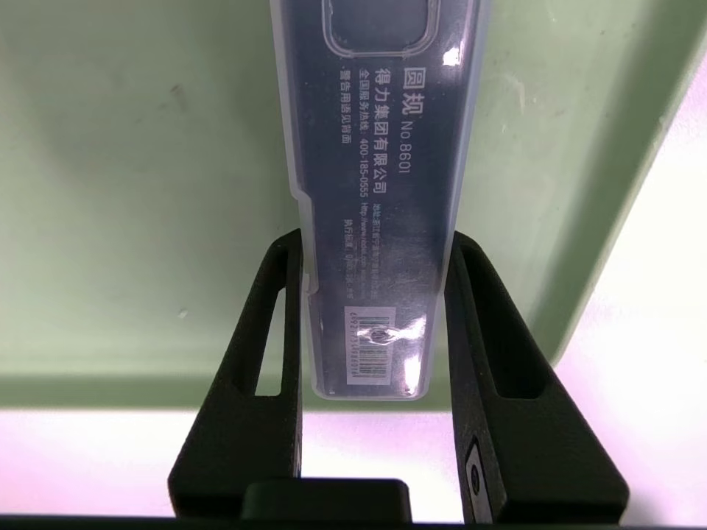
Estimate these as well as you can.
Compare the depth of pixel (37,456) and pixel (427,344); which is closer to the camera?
pixel (427,344)
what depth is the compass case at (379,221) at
approximately 10.1 cm
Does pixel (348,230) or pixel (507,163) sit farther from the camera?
pixel (507,163)
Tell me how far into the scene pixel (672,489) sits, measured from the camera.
approximately 25.1 cm
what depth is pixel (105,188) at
approximately 12.6 cm
